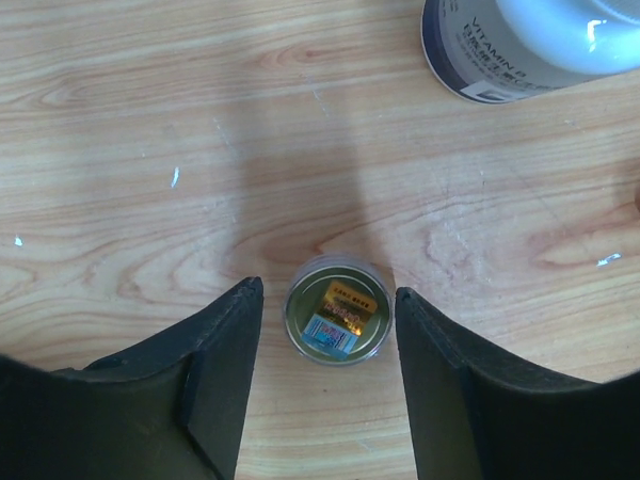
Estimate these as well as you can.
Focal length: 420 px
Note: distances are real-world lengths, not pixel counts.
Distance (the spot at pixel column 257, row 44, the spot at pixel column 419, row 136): 6.4 cm.
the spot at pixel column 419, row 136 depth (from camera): 14.7 cm.
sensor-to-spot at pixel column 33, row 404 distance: 4.3 cm.
